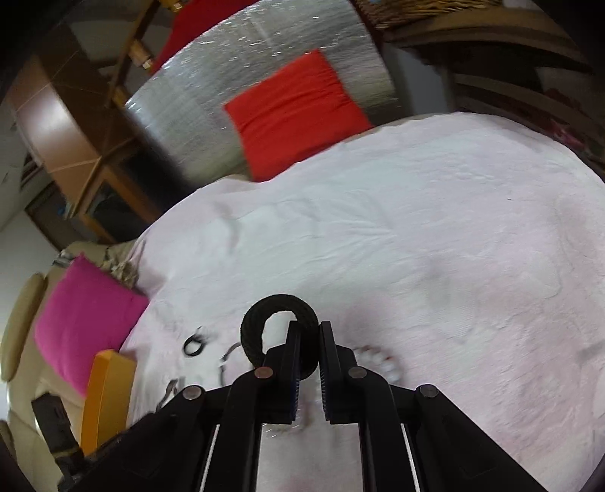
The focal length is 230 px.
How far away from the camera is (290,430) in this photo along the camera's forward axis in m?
0.160

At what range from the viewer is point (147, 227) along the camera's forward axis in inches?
33.21

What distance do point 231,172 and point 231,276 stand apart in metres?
0.740

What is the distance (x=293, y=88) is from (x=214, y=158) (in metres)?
0.465

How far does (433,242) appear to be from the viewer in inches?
8.15

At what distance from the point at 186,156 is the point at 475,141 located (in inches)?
40.65

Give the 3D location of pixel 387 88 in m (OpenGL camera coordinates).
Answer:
(0.308, 0.664, -0.647)

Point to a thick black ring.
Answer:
(261, 321)

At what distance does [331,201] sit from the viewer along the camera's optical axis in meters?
0.343

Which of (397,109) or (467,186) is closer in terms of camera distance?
(467,186)

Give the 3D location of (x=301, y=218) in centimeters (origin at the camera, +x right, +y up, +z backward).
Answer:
(-0.5, 7.1, -35.3)

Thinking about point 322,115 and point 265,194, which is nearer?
point 265,194

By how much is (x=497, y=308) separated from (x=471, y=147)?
0.280m

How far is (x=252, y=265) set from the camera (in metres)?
0.341

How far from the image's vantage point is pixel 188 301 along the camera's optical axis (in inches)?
14.92

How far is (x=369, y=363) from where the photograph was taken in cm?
16.7

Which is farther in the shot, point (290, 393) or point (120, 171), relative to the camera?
point (120, 171)

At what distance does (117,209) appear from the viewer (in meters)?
0.765
